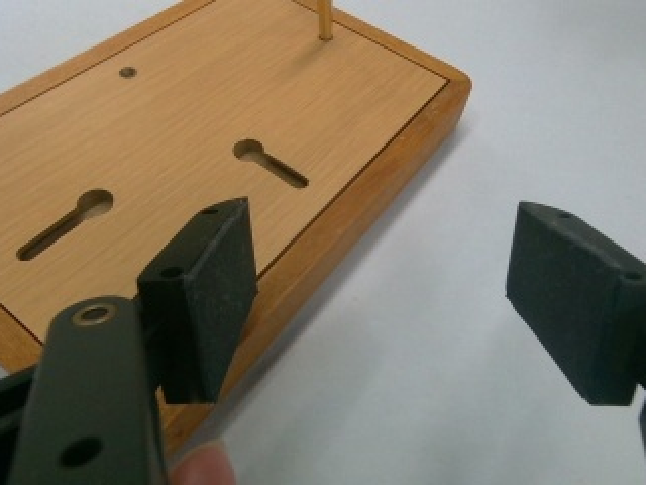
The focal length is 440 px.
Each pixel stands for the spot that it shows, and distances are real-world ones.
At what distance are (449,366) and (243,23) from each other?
0.155 meters

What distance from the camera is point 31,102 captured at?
15.2 cm

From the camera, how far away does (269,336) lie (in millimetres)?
125

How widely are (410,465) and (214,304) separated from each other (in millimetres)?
71

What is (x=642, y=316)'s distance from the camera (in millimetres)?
70

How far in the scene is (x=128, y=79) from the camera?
0.160 m

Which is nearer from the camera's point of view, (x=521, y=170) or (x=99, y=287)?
(x=99, y=287)

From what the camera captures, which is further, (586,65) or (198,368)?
(586,65)

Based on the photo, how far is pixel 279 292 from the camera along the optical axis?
120mm

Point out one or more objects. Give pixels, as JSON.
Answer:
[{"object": "thin brass pin", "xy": [326, 19]}]

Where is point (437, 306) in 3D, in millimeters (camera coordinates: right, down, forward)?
(37, 20, 139)

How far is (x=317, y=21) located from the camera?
185 millimetres

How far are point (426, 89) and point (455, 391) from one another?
0.358 feet

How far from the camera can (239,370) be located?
11.9 cm

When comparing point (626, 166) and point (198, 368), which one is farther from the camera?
point (626, 166)

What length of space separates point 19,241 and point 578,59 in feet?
0.826

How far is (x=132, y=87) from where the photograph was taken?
158 mm

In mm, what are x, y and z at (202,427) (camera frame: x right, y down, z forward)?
(-31, 49, 117)
